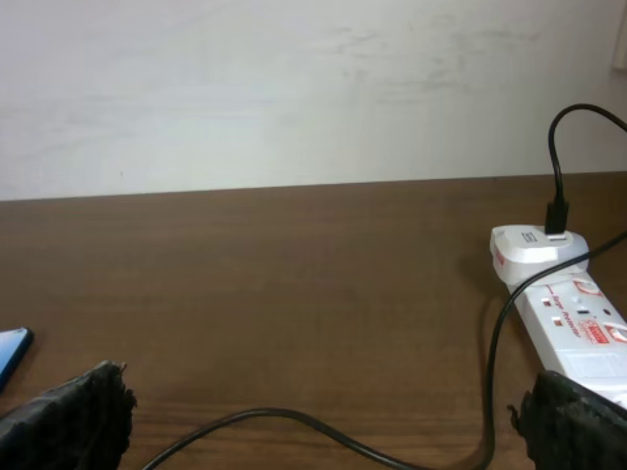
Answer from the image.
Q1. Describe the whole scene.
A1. A brown wood-grain tabletop stands against a whitish wall. A white power strip with a plug adapter sits on the right, with a black cable plugged into the adapter and another black cable curving across the table. Dark gripper fingers show at the bottom corners, and part of a flat light-blue object with a dark edge is at the left.

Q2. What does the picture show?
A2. A brown wooden surface against a pale wall, with a white power strip, black cables and dark gripper fingers at the bottom edge.

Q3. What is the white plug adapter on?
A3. The white plug adapter is on the end of the power strip.

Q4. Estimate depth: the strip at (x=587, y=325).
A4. The strip at (x=587, y=325) sits about 297 mm away.

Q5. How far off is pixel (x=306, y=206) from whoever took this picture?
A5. Approximately 574 mm.

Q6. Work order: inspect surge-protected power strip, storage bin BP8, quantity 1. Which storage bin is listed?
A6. The listed storage bin is BP8.

